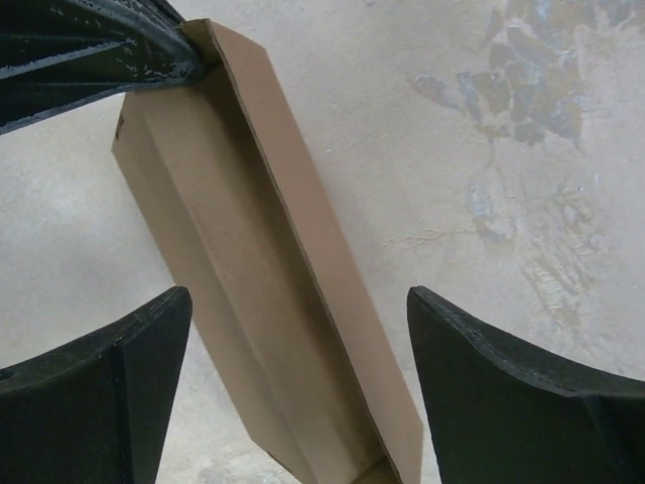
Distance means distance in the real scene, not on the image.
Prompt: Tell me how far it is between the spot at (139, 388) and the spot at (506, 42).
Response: 28.6 cm

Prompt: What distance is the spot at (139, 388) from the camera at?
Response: 10.0 cm

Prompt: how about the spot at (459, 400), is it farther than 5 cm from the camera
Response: Yes

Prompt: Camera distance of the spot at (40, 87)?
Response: 12.2 cm

